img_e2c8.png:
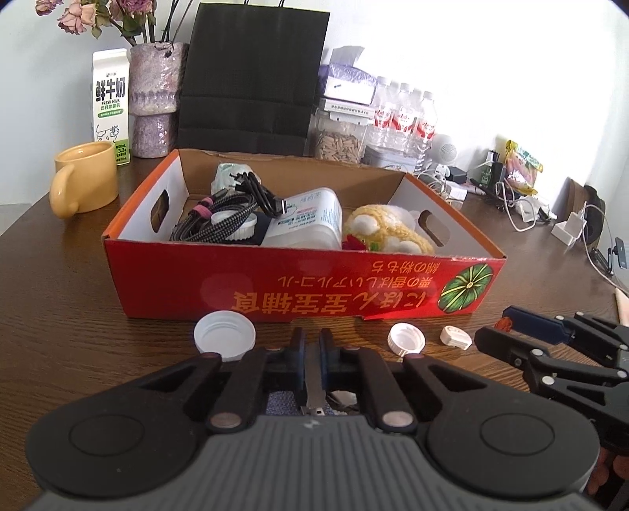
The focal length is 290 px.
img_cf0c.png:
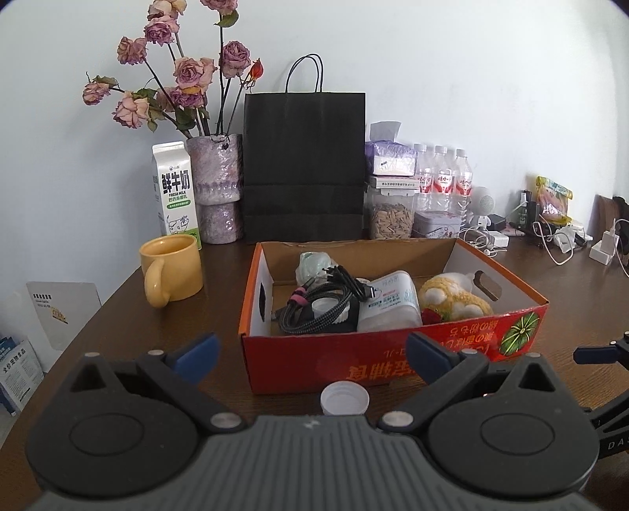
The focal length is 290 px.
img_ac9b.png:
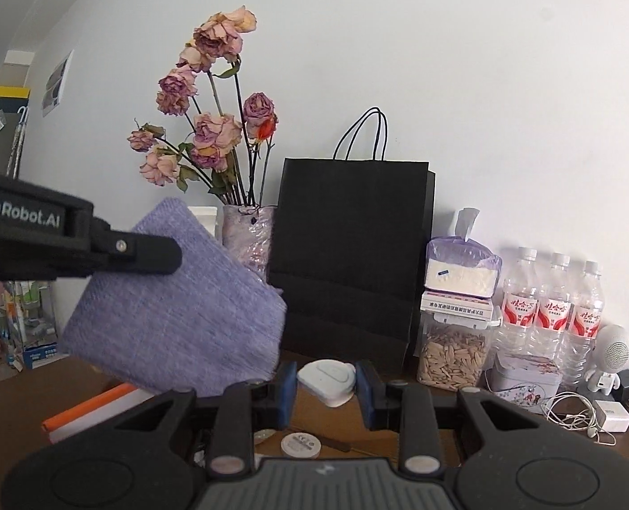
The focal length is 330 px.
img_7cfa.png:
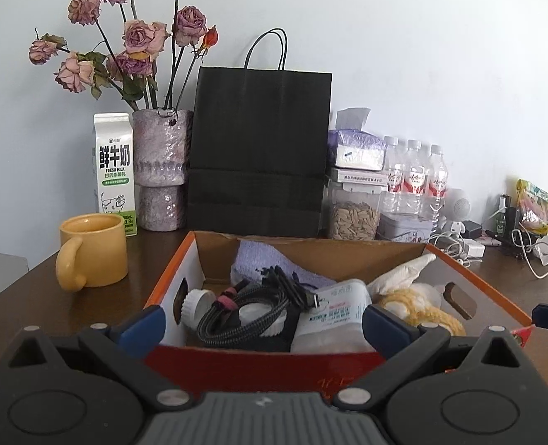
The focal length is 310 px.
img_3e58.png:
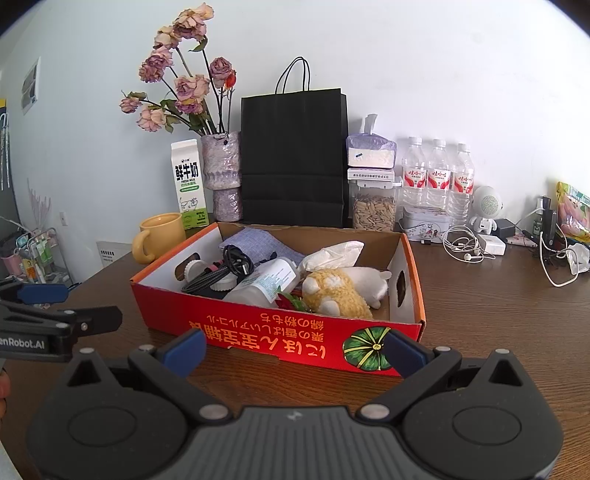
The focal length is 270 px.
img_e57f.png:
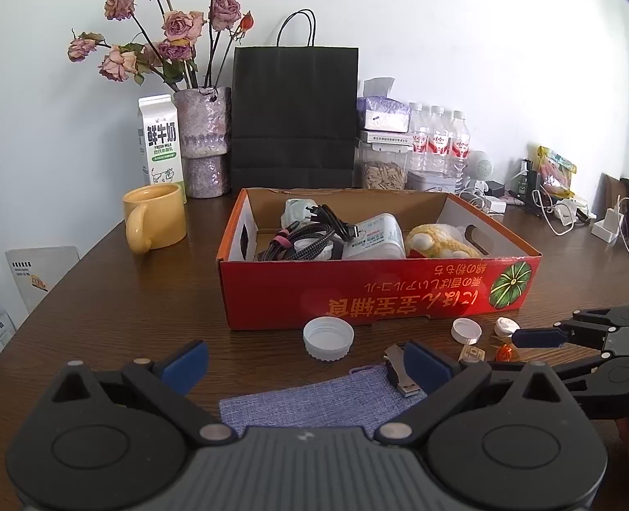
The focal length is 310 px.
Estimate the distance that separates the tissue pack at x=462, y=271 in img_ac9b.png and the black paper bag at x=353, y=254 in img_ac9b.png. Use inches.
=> About 6.6 inches.
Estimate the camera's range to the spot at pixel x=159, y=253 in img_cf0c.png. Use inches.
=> Maybe 17.1 inches.
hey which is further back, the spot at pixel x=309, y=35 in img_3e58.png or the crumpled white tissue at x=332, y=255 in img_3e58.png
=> That would be the spot at pixel x=309, y=35 in img_3e58.png.
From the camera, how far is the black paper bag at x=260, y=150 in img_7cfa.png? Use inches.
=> The camera is 21.9 inches from the black paper bag at x=260, y=150 in img_7cfa.png.
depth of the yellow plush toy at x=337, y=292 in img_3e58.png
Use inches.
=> It's about 11.6 inches away.
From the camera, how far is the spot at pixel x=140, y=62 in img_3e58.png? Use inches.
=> It's 26.2 inches away.
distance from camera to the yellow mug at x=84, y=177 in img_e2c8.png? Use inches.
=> Looks like 10.9 inches.
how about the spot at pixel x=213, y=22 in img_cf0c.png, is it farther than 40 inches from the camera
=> no
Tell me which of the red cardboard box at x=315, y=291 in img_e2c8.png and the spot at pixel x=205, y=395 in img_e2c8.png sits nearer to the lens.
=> The spot at pixel x=205, y=395 in img_e2c8.png is the nearer one.
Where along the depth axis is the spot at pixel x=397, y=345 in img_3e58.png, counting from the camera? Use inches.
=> It's 4.5 inches away.
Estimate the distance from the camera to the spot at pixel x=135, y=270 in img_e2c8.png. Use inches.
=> Approximately 6.5 inches.
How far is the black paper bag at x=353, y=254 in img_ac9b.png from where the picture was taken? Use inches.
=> Roughly 19.8 inches from the viewpoint.
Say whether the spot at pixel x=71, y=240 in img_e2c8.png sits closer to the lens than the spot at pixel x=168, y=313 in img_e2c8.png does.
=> no
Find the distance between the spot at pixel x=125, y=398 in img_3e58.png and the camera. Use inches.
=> It's roughly 2.1 inches from the lens.
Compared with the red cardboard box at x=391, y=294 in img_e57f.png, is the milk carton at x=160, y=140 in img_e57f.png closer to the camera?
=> no
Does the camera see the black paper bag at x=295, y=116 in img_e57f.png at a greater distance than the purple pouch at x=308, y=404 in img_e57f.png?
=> yes
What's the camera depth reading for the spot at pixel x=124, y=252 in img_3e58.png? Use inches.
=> Maybe 42.8 inches.
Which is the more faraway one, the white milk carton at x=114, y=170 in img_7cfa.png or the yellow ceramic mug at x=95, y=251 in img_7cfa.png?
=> Farther: the white milk carton
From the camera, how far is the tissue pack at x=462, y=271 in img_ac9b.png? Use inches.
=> 16.0 inches.
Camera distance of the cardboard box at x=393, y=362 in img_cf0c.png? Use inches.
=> 9.6 inches from the camera.
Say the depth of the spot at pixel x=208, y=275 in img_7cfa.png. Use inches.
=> Roughly 15.5 inches from the viewpoint.
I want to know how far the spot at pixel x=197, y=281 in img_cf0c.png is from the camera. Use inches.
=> I'd say 16.9 inches.
